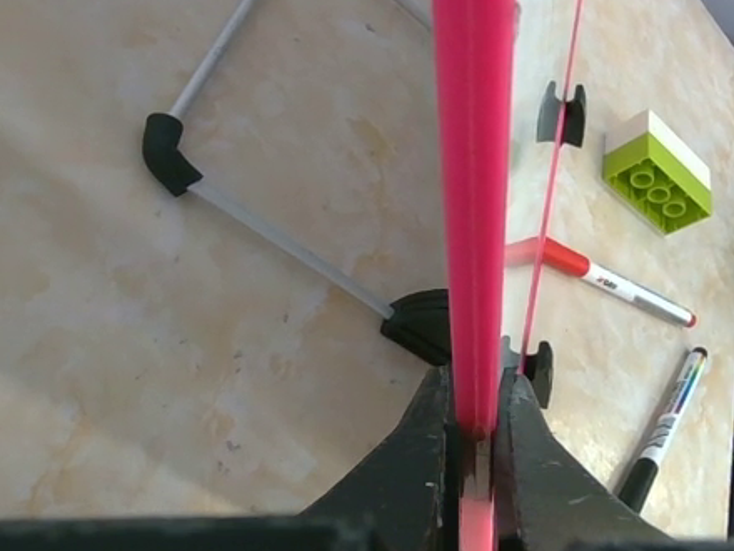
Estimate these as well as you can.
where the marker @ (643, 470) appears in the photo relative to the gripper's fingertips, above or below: Below.
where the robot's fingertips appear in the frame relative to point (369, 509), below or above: Above.
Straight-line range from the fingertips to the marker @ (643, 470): 21.5cm.
